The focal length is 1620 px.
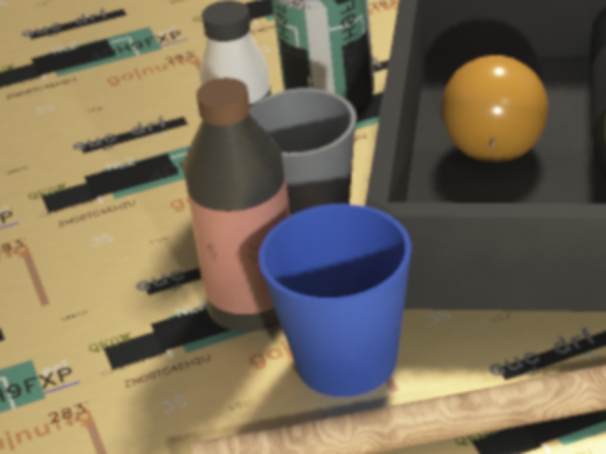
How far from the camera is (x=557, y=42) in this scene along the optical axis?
3.983 feet

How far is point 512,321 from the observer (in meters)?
1.00

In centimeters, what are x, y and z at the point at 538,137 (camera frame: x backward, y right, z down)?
(-110.1, 16.1, -6.1)

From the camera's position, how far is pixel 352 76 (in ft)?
3.83

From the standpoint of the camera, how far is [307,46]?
1148 mm

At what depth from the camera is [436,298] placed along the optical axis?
1010 mm

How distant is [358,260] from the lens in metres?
0.98

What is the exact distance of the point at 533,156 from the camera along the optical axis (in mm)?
1125

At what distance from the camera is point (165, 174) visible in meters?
1.16

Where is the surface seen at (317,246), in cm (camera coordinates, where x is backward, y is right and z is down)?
(-97.6, 0.9, 1.2)

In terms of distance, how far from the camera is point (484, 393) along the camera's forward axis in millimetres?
919
